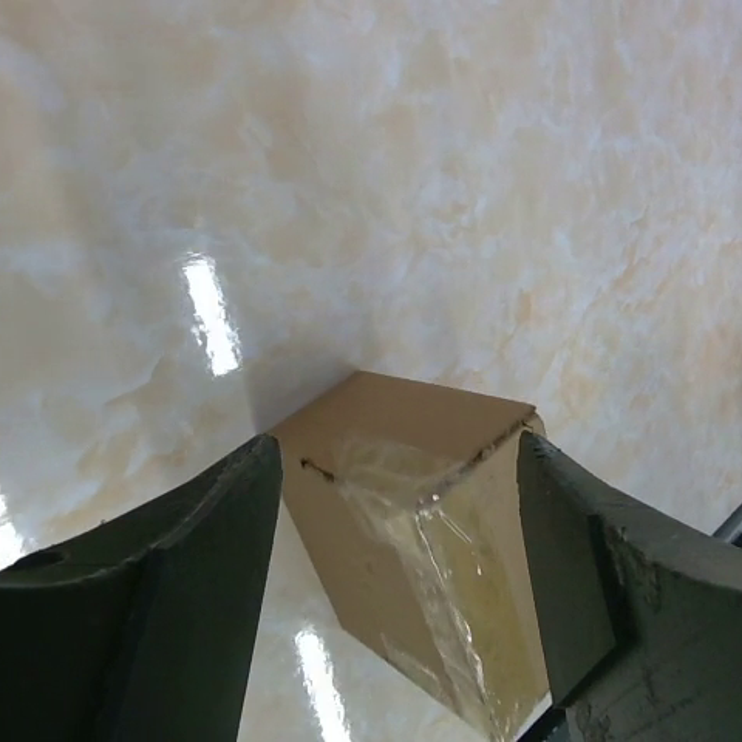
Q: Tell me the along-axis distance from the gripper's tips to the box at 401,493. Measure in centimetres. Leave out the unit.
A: 1.0
